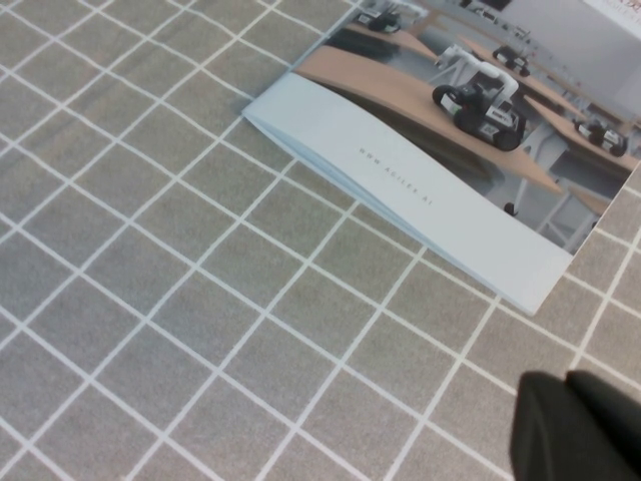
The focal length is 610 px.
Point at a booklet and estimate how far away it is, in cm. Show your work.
Pixel: (435, 112)
Edges: (328, 37), (597, 219)
Size in the image = √((597 − 328)² + (219 − 37)²) = 325 px
Actual size ≈ 20.7 cm
Distance from the camera = focal length × actual size ÷ size in the image = 610 × 20.7 ÷ 325 = 38.9 cm
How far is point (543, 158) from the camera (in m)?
0.372
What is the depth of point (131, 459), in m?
0.288
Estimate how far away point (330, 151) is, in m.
0.365
